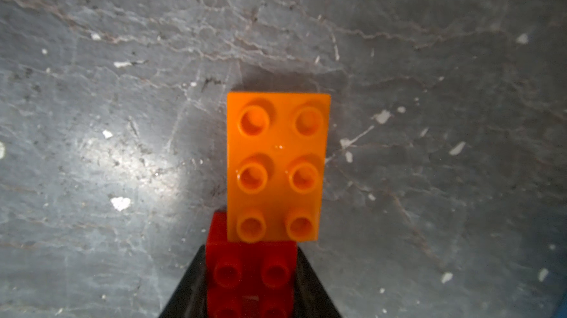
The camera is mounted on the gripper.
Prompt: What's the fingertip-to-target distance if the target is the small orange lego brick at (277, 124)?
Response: ~61 mm

